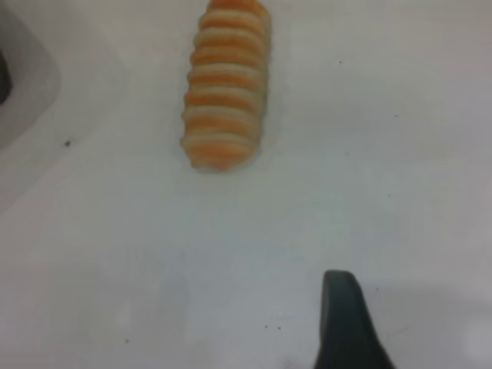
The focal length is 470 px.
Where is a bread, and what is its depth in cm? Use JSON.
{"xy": [227, 84], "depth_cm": 36.1}
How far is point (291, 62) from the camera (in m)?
0.405
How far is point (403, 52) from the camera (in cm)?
39.6
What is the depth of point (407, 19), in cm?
40.3
